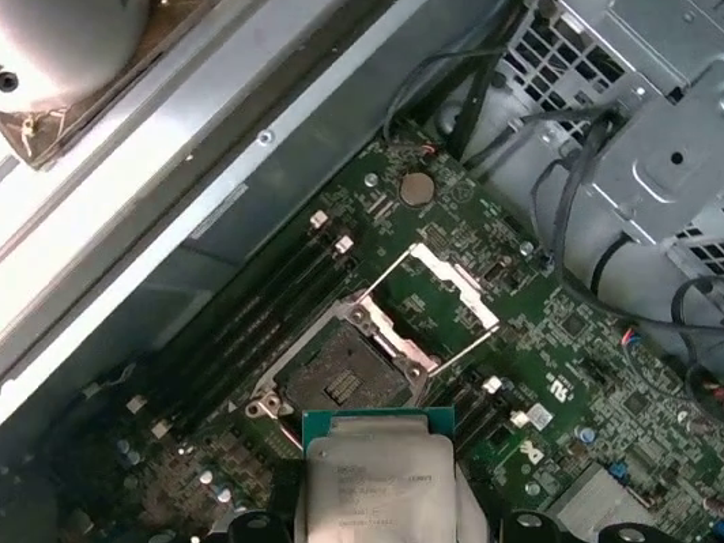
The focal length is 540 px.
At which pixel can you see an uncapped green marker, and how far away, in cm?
I'd need a view that shows the uncapped green marker, and this one doesn't.
I want to know how far the surface at (353, 200) is from the camera. I need it in cm. Reply in plain English.
It's about 32.4 centimeters away.
